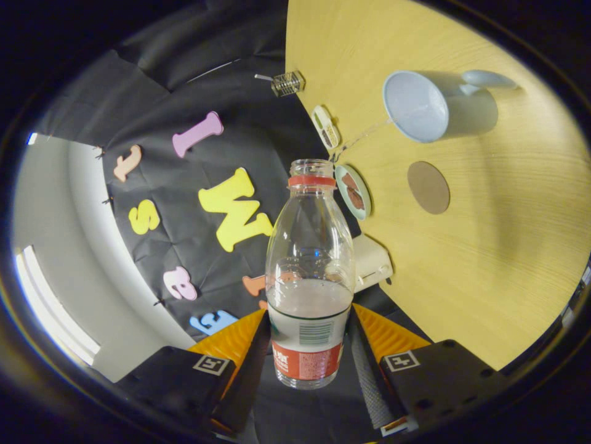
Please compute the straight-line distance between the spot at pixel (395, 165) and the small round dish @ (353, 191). 0.265 m
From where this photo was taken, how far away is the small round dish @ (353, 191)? 0.626 m
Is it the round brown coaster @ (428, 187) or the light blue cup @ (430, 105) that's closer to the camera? the light blue cup
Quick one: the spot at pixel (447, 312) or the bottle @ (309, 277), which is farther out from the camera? the spot at pixel (447, 312)
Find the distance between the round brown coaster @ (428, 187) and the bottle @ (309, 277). 0.306 m
